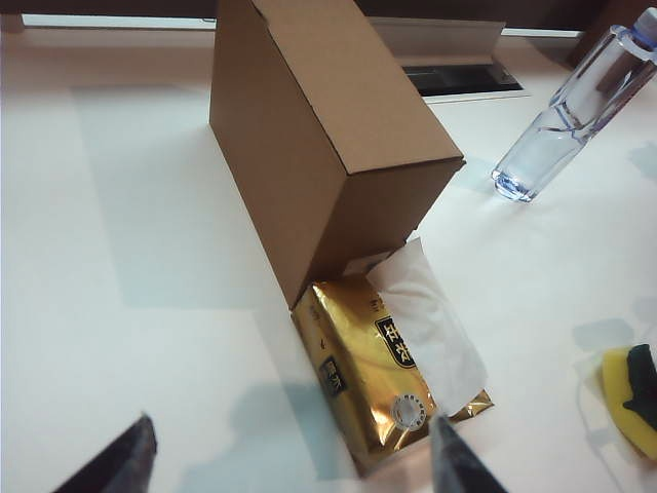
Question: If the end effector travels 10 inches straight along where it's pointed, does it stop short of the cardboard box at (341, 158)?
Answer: no

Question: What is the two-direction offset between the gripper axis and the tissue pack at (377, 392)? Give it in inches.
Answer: The gripper should go 1.4 inches to the right and 6.4 inches down.

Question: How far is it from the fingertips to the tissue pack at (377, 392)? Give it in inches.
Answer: Something like 9.3 inches.

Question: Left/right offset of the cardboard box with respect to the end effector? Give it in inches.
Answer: Something like 0.4 inches to the right.

